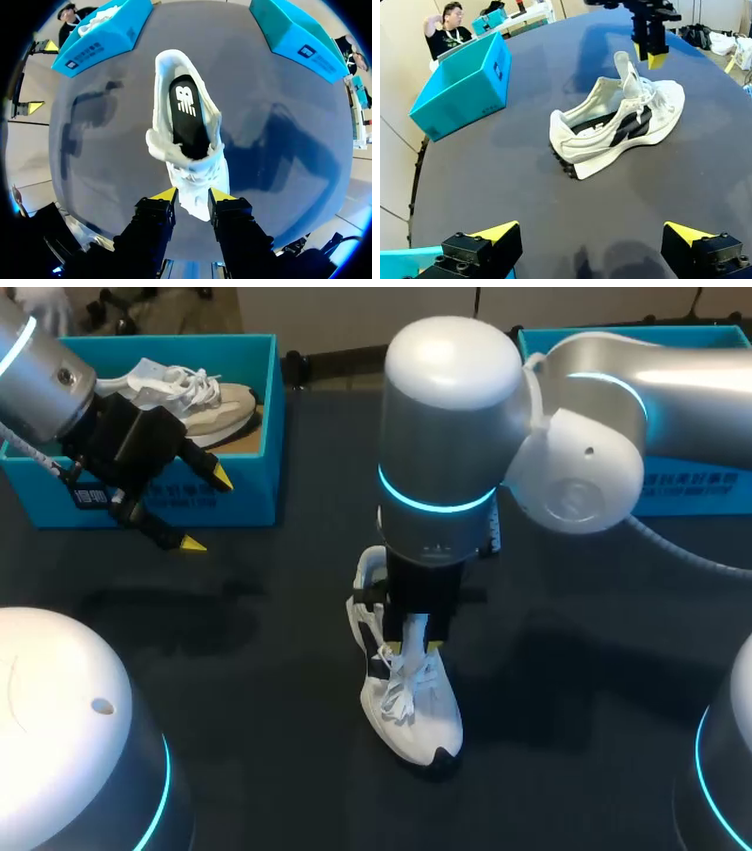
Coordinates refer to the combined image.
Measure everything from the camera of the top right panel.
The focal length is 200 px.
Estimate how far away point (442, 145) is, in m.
0.49
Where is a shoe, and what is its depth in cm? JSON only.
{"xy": [617, 122], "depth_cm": 30.1}
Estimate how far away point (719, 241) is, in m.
0.06
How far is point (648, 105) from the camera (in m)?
0.33
